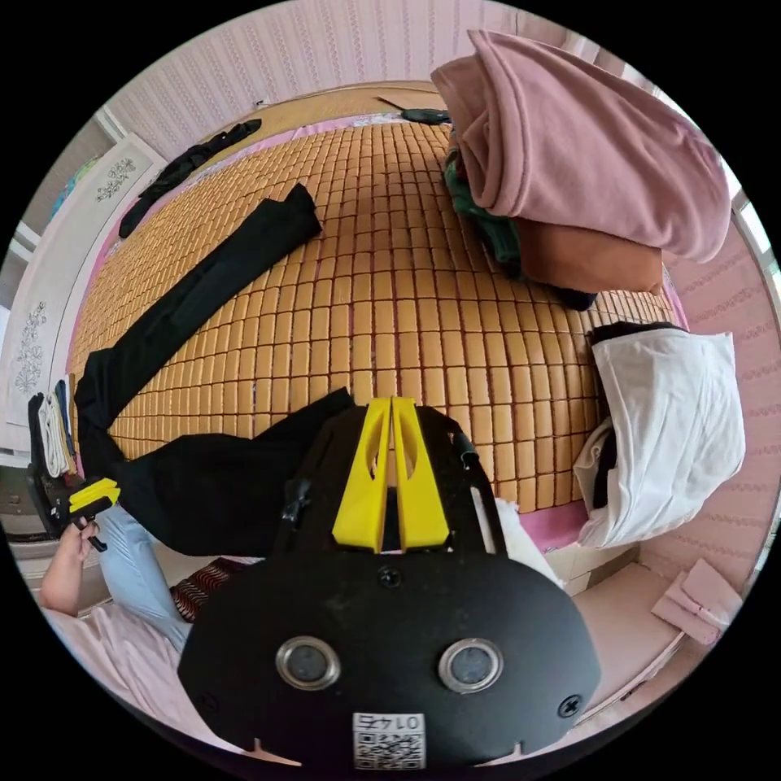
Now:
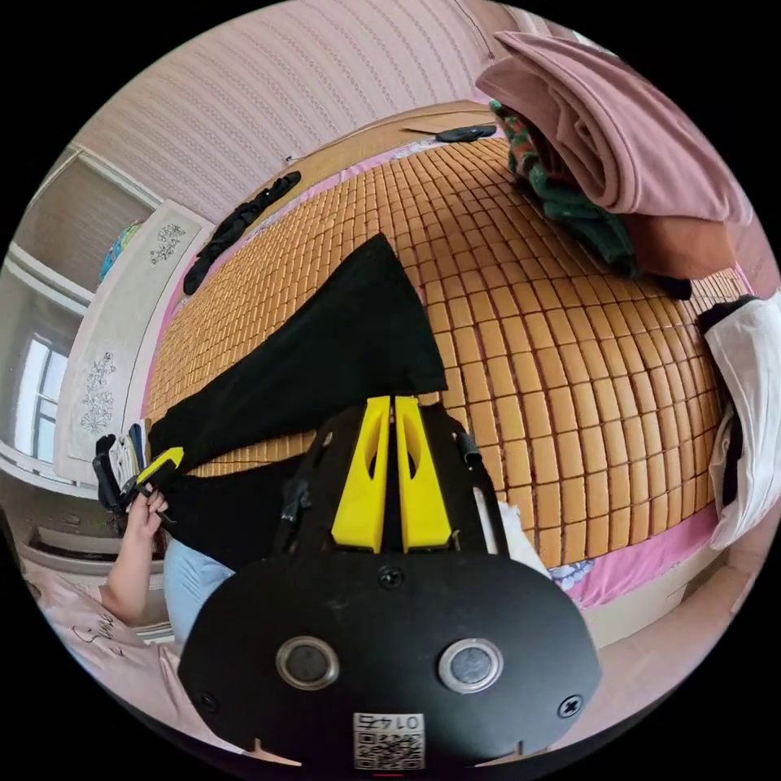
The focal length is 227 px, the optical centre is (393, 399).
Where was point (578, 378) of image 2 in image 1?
[433, 362]
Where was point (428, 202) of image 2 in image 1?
[356, 178]
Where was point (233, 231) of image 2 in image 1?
[179, 173]
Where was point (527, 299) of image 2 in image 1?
[407, 286]
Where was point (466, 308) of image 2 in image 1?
[349, 287]
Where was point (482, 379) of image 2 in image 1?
[345, 352]
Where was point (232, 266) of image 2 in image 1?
[167, 212]
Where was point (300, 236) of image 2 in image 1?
[234, 191]
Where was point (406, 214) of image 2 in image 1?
[332, 186]
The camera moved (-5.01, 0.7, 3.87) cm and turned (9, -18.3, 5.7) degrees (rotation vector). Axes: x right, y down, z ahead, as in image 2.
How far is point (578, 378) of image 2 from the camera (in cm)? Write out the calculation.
In image 1: (433, 362)
Lens distortion: too large to triangulate
Depth by eye ≈ 14.4 cm
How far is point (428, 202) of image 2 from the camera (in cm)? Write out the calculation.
In image 1: (356, 178)
Lens distortion: too large to triangulate
Depth by eye ≈ 25.8 cm
